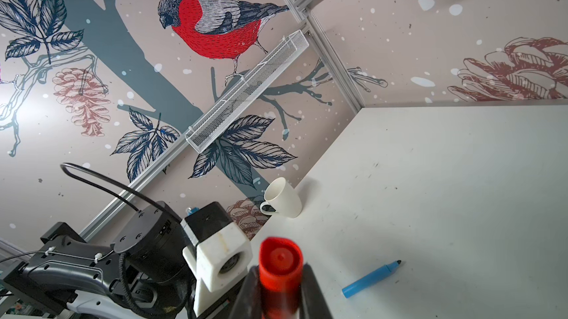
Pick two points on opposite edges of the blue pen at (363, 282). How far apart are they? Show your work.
Physical span ≈ 11.7 cm
Opposite edges: (343, 294), (401, 262)
Span in pixels = sqrt((401 - 343)^2 + (294 - 262)^2) = 66 px
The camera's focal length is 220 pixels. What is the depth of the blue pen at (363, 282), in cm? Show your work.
Depth = focal length * physical span / span in pixels = 220 * 11.7 / 66 = 39.0 cm
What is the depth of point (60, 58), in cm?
55.1
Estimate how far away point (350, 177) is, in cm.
63.7
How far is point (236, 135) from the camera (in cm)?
75.1
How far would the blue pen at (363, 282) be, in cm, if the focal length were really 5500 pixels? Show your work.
Depth = focal length * physical span / span in pixels = 5500 * 11.7 / 66 = 975.0 cm
